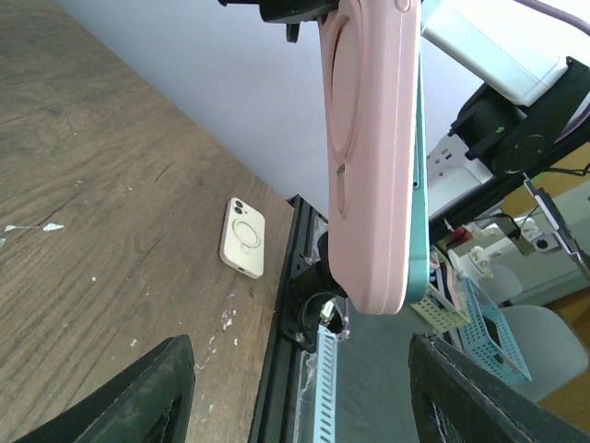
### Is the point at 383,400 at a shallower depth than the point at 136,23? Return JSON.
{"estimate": true}

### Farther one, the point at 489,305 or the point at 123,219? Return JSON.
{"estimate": "point at 489,305"}

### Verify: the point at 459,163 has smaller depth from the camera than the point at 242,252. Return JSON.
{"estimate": true}

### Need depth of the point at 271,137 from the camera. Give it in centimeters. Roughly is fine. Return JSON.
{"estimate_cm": 78}

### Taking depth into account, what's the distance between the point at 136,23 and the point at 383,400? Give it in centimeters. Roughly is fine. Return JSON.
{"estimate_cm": 82}

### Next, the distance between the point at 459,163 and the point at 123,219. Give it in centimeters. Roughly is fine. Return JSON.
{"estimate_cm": 41}

